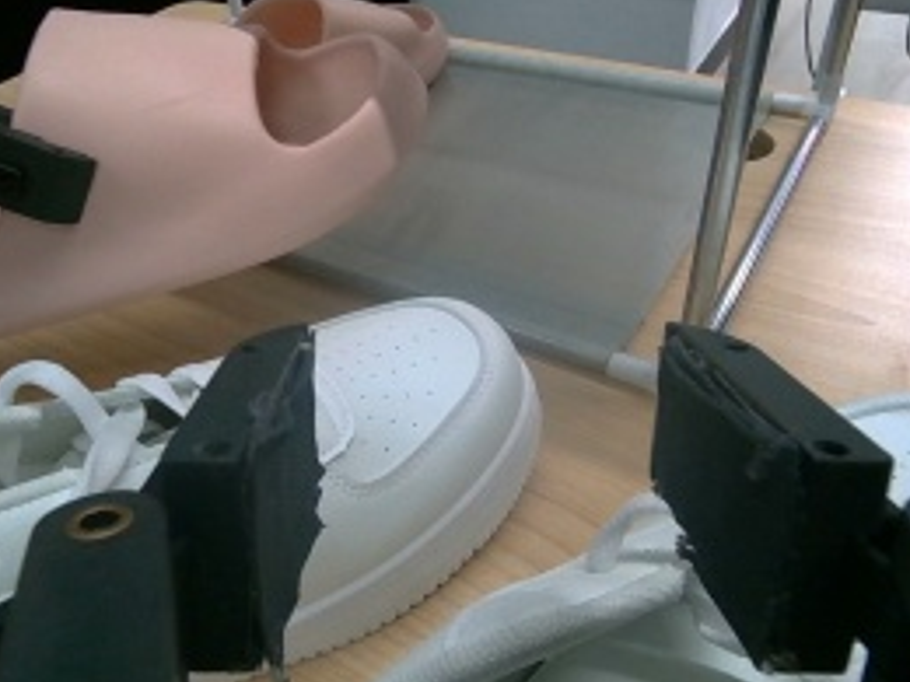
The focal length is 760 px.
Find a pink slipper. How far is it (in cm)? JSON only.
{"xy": [306, 15], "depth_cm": 47.0}
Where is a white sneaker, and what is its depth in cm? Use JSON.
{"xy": [400, 424], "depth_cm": 22.7}
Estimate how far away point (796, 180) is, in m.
0.396
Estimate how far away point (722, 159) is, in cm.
22.6
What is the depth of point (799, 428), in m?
0.075
